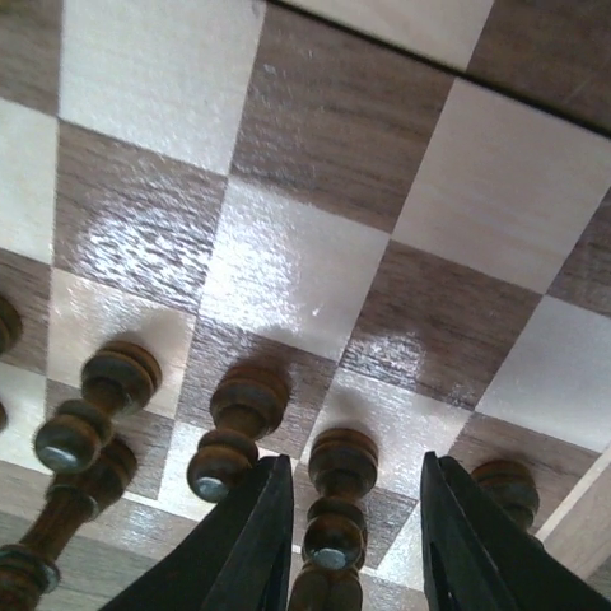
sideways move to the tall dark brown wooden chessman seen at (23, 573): Left by 63 mm
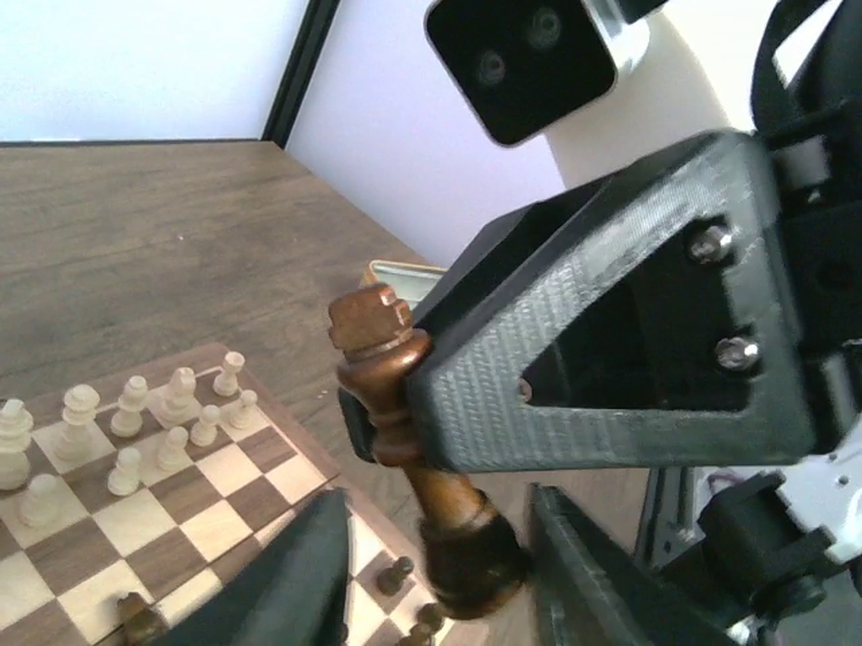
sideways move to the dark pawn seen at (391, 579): Left by 28 mm
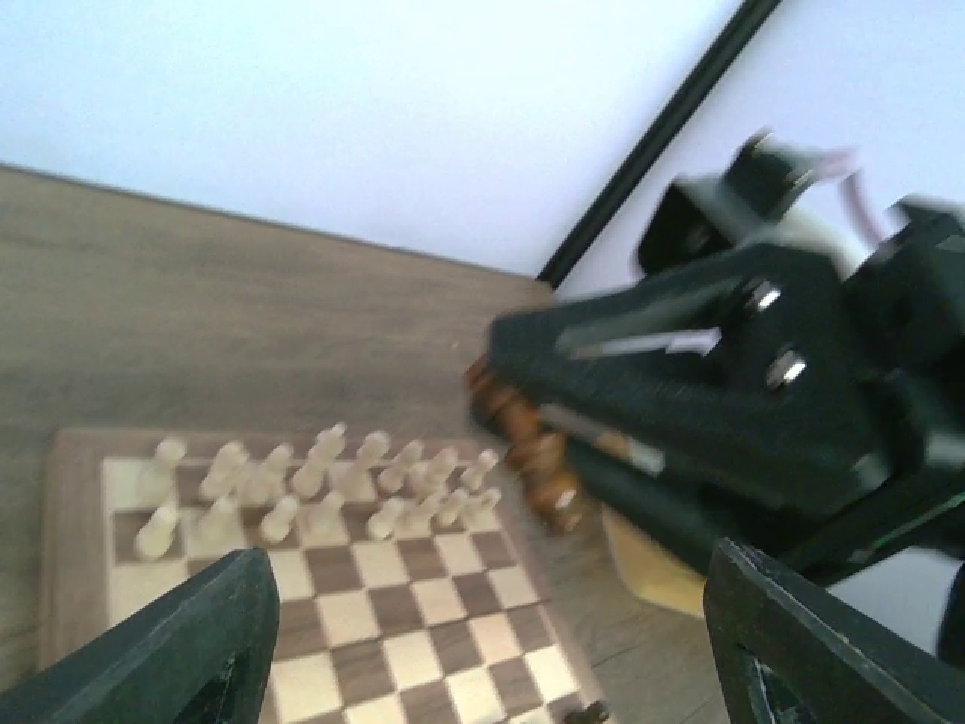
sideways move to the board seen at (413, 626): Left by 43 mm
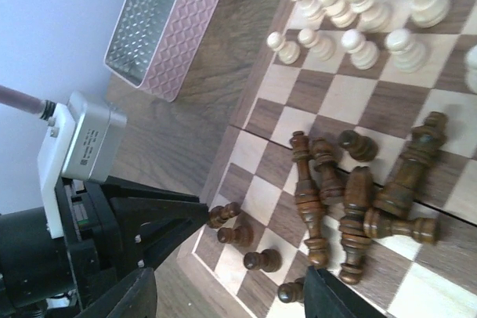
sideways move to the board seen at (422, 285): Right by 95 mm
